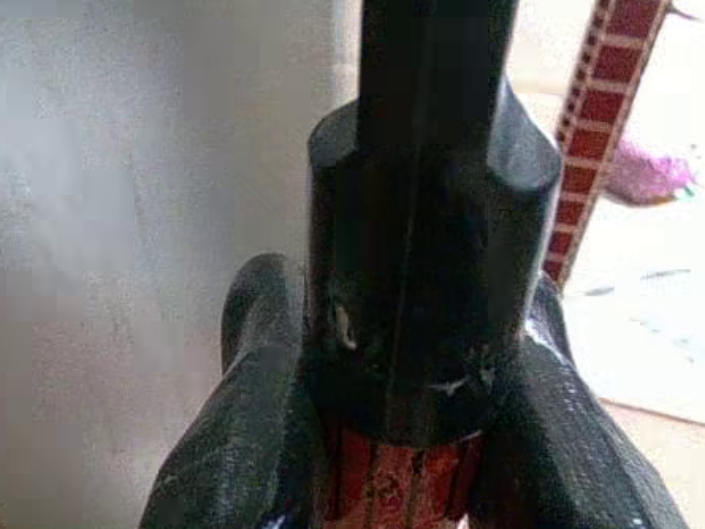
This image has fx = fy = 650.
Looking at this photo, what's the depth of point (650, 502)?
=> The photo places point (650, 502) at a depth of 5.9 centimeters.
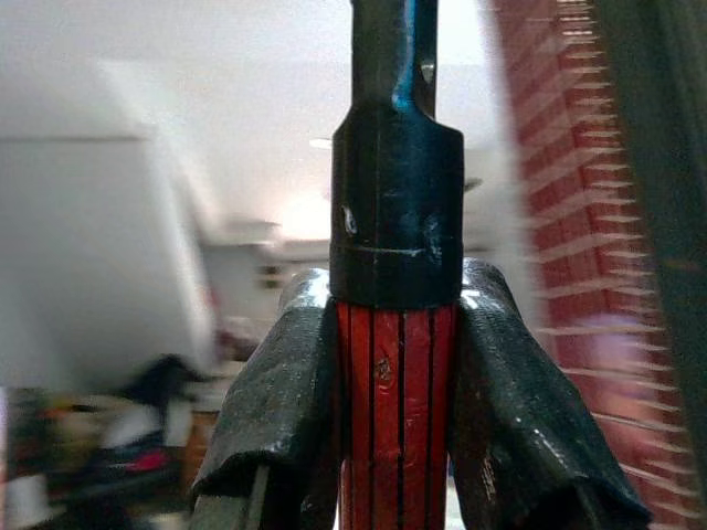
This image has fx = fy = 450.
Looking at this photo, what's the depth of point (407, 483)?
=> The photo places point (407, 483) at a depth of 7.6 centimeters.
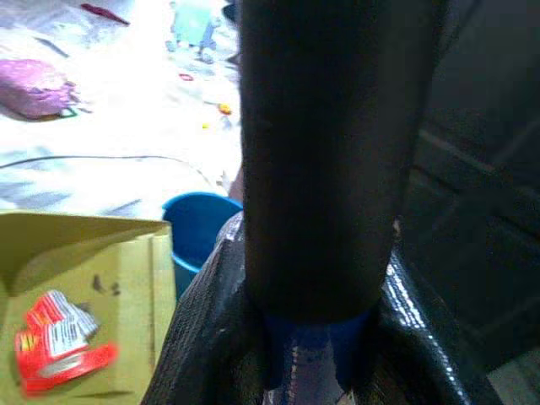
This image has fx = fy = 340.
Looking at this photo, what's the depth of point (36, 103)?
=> The photo places point (36, 103) at a depth of 117.6 centimeters.
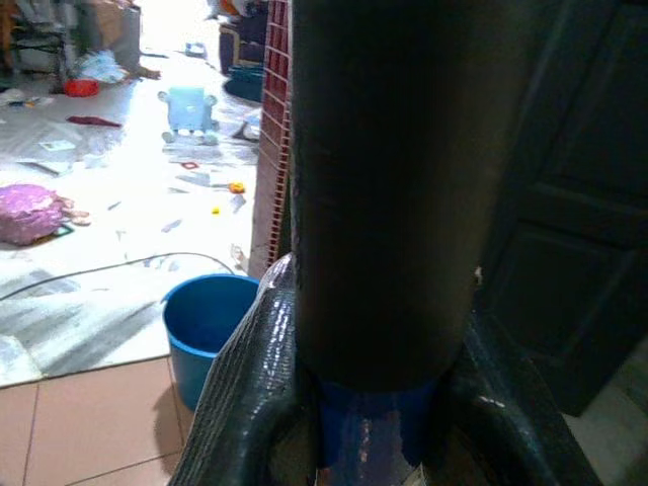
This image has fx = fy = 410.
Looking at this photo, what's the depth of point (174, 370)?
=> The photo places point (174, 370) at a depth of 90.4 centimeters.
